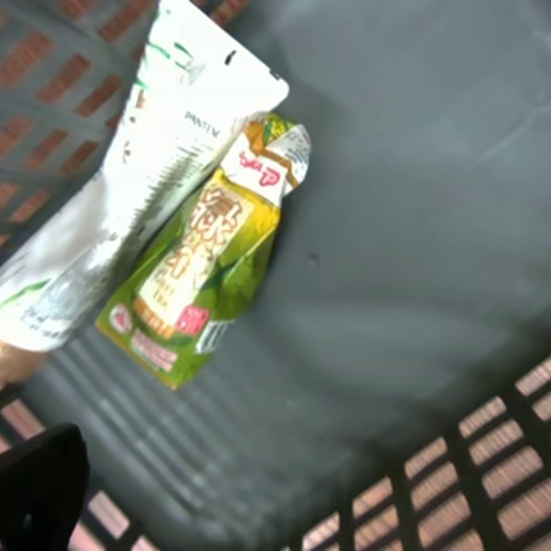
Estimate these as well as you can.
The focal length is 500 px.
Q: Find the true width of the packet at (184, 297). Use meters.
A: 0.050 meters
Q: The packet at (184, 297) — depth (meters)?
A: 0.226 meters
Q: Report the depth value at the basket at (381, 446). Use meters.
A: 0.282 meters
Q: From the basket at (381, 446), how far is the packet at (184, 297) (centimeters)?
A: 14.0 centimeters
